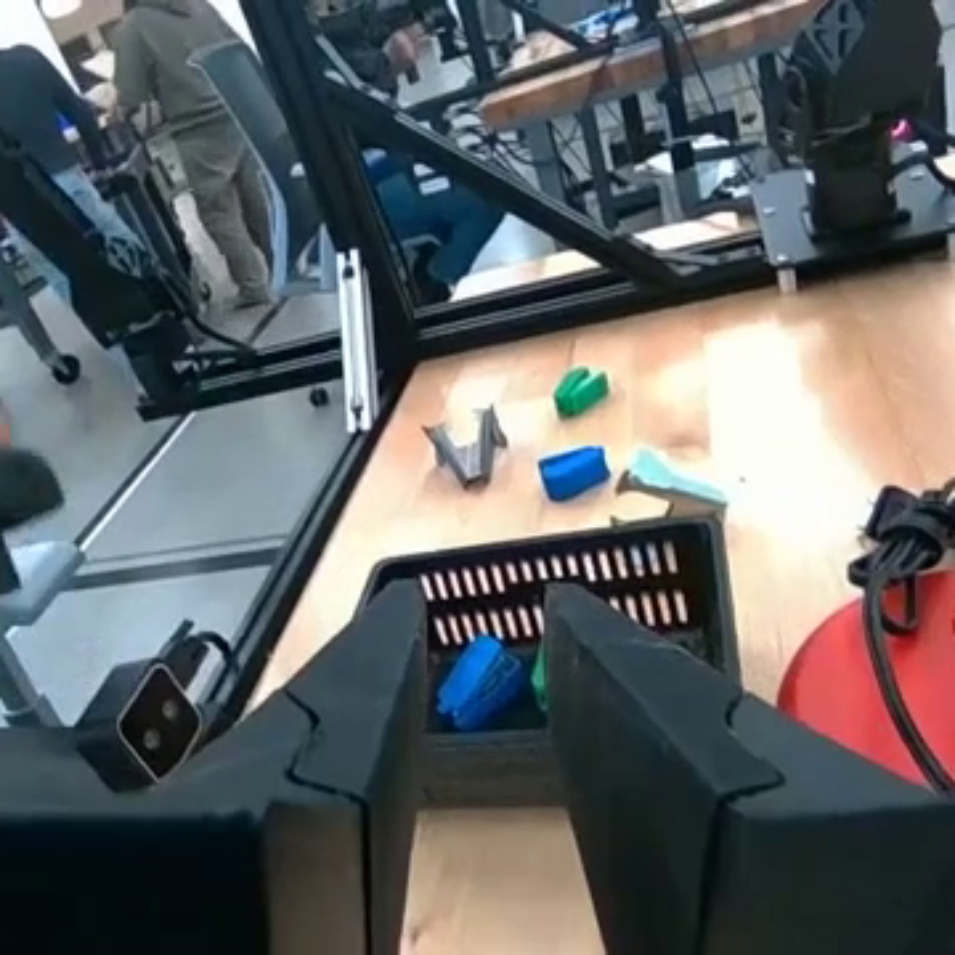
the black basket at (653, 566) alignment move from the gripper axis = Right by 4 inches; down by 4 inches.
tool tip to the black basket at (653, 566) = 11 inches.
